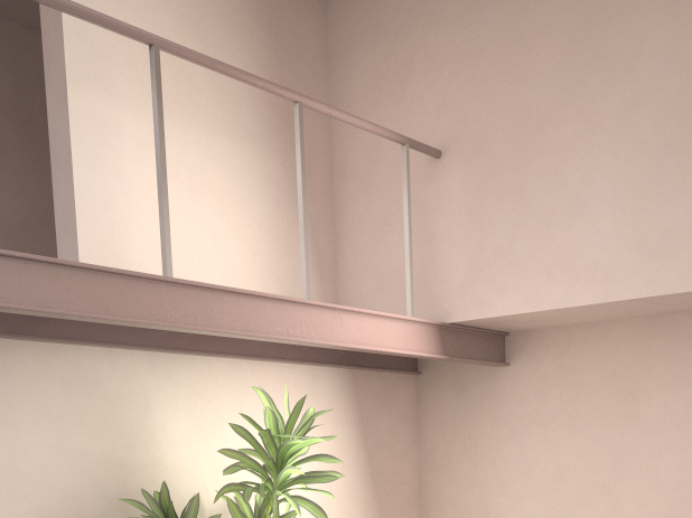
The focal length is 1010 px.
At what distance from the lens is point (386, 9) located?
6.66 m

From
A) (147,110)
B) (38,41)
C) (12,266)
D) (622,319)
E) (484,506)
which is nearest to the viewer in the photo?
(12,266)

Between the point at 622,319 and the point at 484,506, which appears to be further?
the point at 484,506

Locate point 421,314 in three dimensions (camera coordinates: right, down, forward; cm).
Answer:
(45, 32, 621)

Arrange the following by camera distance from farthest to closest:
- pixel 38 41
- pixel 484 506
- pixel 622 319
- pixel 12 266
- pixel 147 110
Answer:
pixel 38 41 → pixel 484 506 → pixel 622 319 → pixel 147 110 → pixel 12 266

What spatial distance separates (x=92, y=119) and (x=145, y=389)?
4.24 ft

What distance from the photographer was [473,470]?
661 cm

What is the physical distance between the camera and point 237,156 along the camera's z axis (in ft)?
20.2

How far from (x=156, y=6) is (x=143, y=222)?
3.60 feet

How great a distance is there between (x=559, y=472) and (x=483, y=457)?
0.57m

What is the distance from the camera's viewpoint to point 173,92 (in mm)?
5852

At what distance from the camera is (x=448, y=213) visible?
6186 millimetres

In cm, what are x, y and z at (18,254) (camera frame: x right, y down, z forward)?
(-118, 0, 394)

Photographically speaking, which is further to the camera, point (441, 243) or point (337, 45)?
point (337, 45)

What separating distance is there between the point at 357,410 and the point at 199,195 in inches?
63.2

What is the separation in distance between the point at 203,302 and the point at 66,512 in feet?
3.87

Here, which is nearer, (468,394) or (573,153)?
(573,153)

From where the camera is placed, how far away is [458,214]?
614 centimetres

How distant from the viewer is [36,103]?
23.9ft

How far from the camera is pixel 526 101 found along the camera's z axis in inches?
234

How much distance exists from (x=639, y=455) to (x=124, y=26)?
3.52 m

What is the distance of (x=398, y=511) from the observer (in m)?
6.64

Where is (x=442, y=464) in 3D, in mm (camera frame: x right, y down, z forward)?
(643, 1329, 6771)
